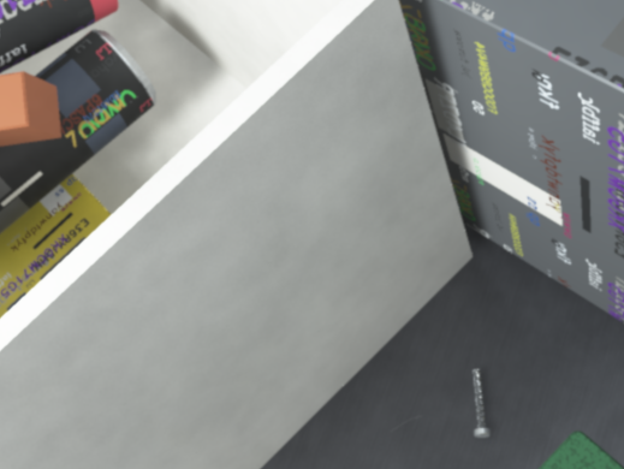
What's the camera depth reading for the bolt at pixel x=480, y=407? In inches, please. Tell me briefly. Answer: 18.7 inches, roughly.
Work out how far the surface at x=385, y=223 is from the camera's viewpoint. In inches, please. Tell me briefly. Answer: Roughly 16.7 inches from the viewpoint.
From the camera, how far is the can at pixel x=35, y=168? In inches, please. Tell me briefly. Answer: About 20.5 inches.
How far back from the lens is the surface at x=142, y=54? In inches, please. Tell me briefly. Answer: It's about 24.8 inches away.
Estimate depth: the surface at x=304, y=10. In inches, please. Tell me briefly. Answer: Roughly 15.4 inches.
